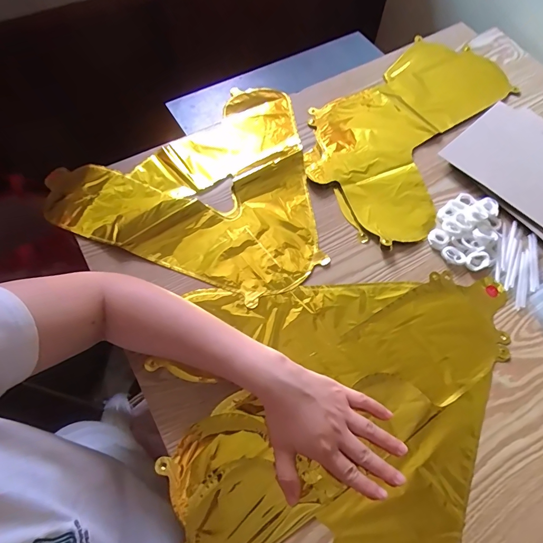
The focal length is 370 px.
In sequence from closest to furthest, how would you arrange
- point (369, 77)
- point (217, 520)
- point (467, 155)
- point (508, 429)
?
1. point (217, 520)
2. point (508, 429)
3. point (467, 155)
4. point (369, 77)

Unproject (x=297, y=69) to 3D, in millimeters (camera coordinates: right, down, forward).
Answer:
(49, -381, 699)

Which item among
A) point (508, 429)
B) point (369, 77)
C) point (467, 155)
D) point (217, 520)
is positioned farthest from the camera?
point (369, 77)

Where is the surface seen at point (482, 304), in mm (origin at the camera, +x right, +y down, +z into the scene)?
(256, 40, 450)

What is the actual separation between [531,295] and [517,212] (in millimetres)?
123

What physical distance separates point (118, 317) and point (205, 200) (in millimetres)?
212

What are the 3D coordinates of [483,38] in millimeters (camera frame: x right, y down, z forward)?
(393, -432, 684)

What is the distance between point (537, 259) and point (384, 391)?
0.911 ft

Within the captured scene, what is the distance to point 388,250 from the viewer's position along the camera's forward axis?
47.8 cm

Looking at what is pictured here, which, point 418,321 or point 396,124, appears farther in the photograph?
point 396,124

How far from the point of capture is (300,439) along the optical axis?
1.134ft

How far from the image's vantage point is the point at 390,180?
531mm

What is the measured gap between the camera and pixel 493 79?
2.069ft

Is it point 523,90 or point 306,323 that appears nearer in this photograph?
point 306,323

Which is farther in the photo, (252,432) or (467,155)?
(467,155)

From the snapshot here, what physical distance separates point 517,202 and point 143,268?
1.690ft

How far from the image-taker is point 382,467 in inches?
14.11

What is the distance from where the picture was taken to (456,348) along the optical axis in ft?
1.388

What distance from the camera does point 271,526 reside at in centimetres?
34.5

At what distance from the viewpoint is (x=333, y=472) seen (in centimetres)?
35.1

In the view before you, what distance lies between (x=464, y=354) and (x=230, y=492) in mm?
292

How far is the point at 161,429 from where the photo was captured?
14.98 inches

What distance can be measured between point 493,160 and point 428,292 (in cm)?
25.2
